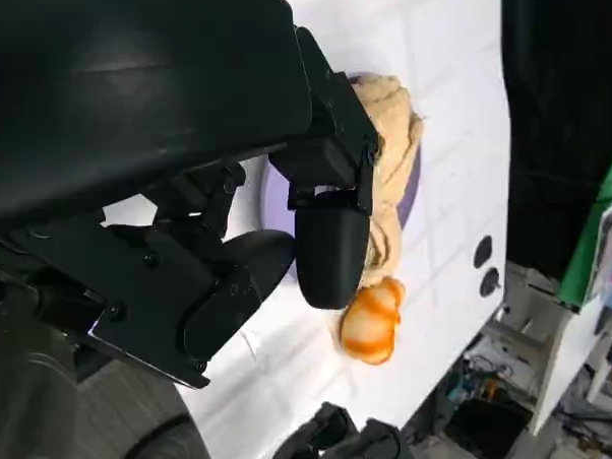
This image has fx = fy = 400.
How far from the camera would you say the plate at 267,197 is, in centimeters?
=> It's about 30.6cm away.
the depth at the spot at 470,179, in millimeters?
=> I'd estimate 544mm.
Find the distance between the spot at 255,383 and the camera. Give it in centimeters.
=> Around 39.0cm.
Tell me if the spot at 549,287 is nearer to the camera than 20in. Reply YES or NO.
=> NO
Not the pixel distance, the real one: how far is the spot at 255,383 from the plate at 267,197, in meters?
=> They're about 0.195m apart.
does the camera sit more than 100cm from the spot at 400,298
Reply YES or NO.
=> NO
